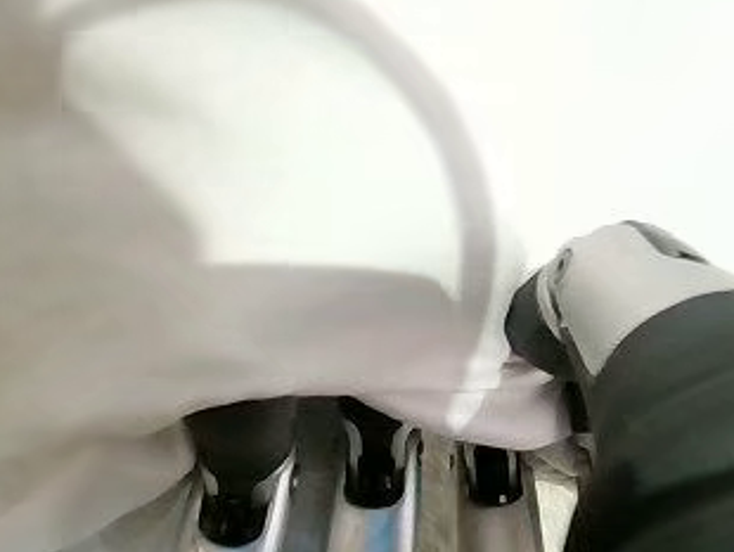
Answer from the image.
### Report the depth value at pixel (273,65). Tell me briefly.
Maybe 88 millimetres.

### how far is pixel (320,13) from pixel (273,65) in real life
Tell me briefly.
Just about 8 millimetres.

### Judging from the image, how far is pixel (500,72) from pixel (235,197)? Tell me briefly.
Roughly 37 millimetres.

### What's the camera's distance to pixel (308,39)? Tell me briefly.
88 millimetres, roughly.

### Guess how far pixel (181,95) is from the lens. Tell me briefly.
About 88 millimetres.

